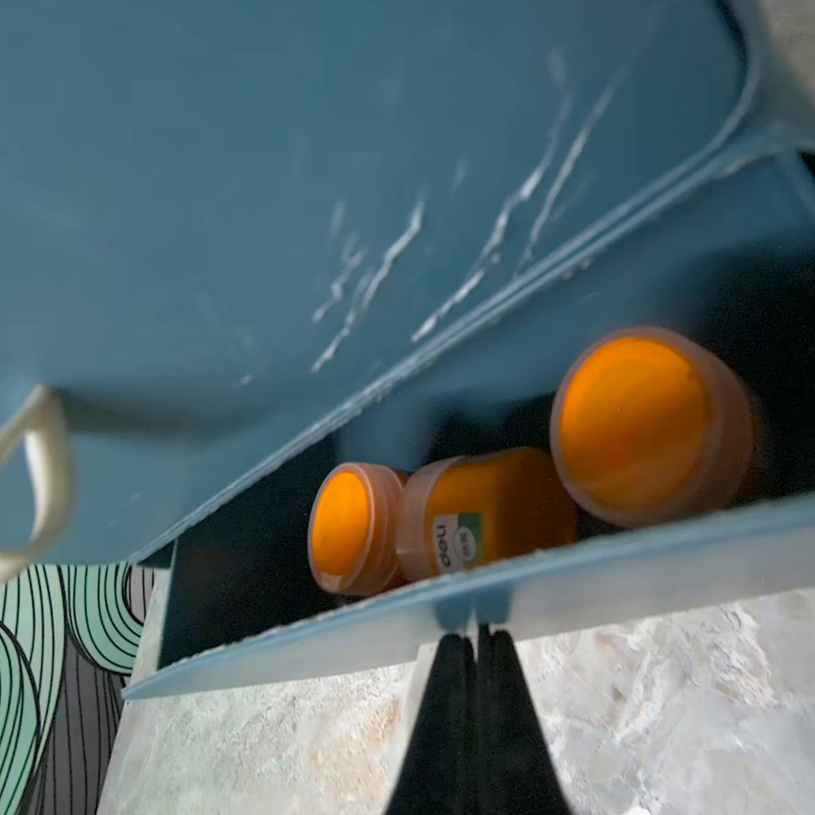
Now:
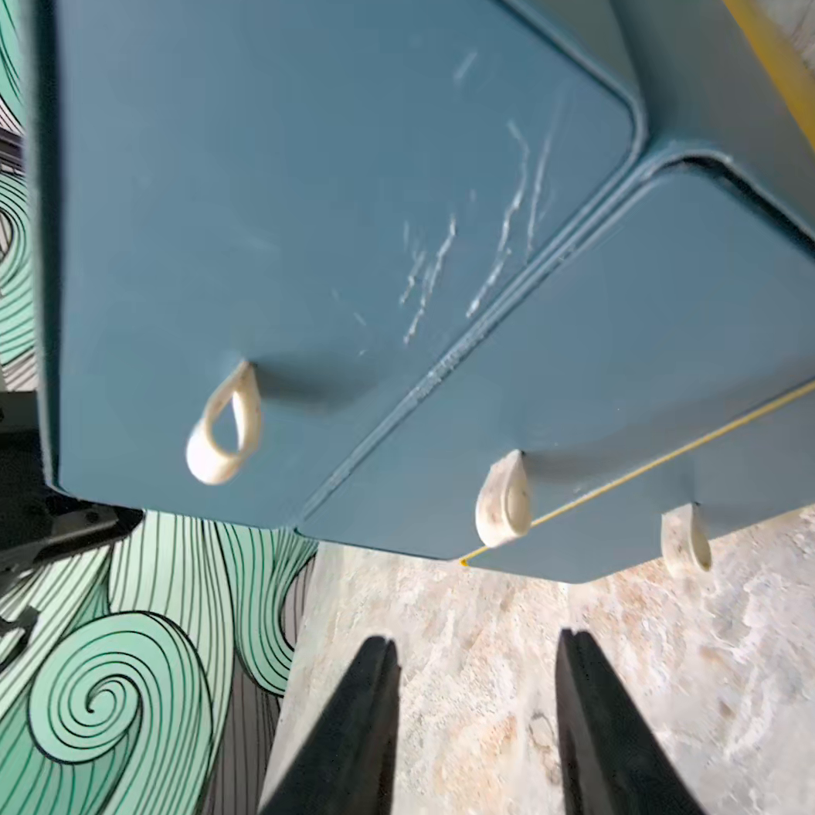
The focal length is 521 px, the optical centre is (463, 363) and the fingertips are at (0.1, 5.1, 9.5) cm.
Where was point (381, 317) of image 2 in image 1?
[281, 336]
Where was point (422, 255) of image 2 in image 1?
[358, 255]
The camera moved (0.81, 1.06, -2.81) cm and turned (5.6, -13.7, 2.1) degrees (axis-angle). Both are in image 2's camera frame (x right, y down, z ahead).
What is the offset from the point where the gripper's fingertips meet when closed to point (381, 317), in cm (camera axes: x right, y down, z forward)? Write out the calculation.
Match in image 1: (281, 336)
Lens distortion: small
With the camera's turn undone = (281, 336) rotated by (-5.6, 13.7, -2.1) degrees = (412, 391)
Disparity in y = 391 - 317 = 74 px
Pixels from centre = 391 - 363 = 28 px
Depth = (focal length * move down - pixels from centre * move ahead) / disparity = (521 * 1.06 - 28 * (-2.81)) / 74 = (552.26 - (-78.68)) / 74 = 630.94 / 74 = 8.5 cm
Right of the camera = (x - centre x) * depth / focal length = (381 - 463) * 8.5 / 521 = -1.3 cm
Down from the camera = (y - centre y) * depth / focal length = (317 - 363) * 8.5 / 521 = -0.8 cm
Offset = (right, down, depth) - fingertips = (-1.3, -0.8, 8.5) - (0.1, 5.1, 9.5) = (-1.4, -5.9, -1.0) cm
Between the fingers? no
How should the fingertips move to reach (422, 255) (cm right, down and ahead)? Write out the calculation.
Match in image 1: (358, 255)
Lens distortion: small
With the camera's turn undone = (358, 255) rotated by (-5.6, 13.7, -2.1) degrees = (482, 311)
Disparity in x = 482 - 422 = 60 px
Pixels from centre = 482 - 463 = 19 px
Depth = (focal length * move right - pixels from centre * move ahead) / disparity = (521 * 0.81 - 19 * (-2.81)) / 60 = (422.01 - (-53.39)) / 60 = 475.4 / 60 = 7.9 cm
Right of the camera = (x - centre x) * depth / focal length = (422 - 463) * 7.9 / 521 = -0.6 cm
Down from the camera = (y - centre y) * depth / focal length = (255 - 363) * 7.9 / 521 = -1.6 cm
Offset = (right, down, depth) - fingertips = (-0.6, -1.6, 7.9) - (0.1, 5.1, 9.5) = (-0.7, -6.7, -1.6) cm
Between the fingers? no
